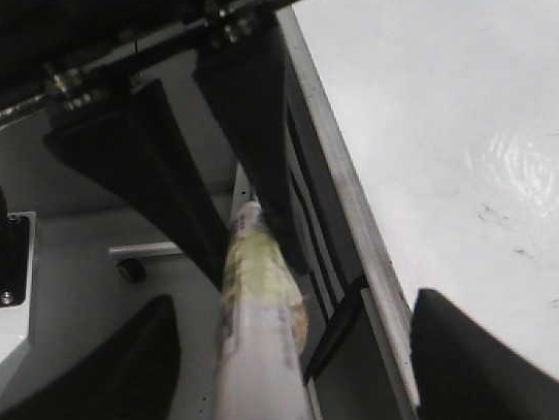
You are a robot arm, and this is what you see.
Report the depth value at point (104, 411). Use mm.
73 millimeters
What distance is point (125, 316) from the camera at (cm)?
119.6 centimeters
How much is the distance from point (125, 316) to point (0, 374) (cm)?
83.8 centimeters
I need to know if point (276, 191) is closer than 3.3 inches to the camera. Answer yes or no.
no
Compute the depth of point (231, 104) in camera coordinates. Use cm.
12.9 centimeters
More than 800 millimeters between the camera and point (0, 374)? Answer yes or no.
no
